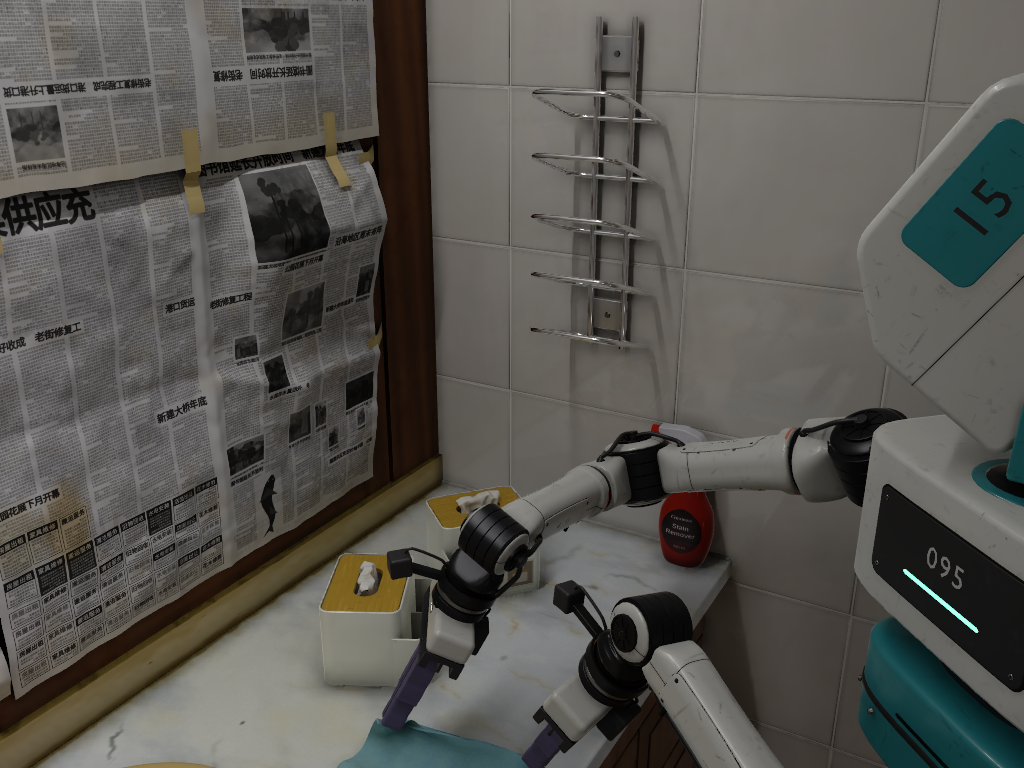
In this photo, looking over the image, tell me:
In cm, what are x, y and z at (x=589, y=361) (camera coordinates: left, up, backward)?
(-12.7, 3.7, -158.1)

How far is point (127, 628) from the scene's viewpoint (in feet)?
4.03

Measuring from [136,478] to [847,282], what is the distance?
0.97m

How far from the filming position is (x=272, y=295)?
1.30 meters

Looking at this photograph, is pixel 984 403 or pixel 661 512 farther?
pixel 661 512

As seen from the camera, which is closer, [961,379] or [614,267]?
[961,379]

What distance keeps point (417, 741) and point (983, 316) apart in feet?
2.52

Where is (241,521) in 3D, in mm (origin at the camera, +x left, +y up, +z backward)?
(382, -194, -1364)

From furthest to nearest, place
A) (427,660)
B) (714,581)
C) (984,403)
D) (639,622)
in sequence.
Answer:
1. (714,581)
2. (427,660)
3. (639,622)
4. (984,403)

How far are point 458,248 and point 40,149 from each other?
2.506 feet

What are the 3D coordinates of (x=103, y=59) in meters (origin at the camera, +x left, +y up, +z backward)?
(0.435, 0.346, -1.031)

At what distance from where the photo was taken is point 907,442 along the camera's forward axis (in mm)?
920

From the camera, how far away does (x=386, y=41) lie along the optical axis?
4.800 ft

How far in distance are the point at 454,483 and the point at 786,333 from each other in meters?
0.70

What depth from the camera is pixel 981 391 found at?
806mm

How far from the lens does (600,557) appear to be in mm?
1568

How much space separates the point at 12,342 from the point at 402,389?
735 millimetres

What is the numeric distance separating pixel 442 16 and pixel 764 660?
116.0 centimetres

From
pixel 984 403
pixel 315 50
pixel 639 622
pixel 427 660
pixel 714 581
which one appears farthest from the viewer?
pixel 714 581

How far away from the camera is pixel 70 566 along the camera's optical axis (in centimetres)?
112.3

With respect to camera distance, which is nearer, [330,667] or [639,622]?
[639,622]

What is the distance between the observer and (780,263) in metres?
1.37

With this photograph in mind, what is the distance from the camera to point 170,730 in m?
1.19
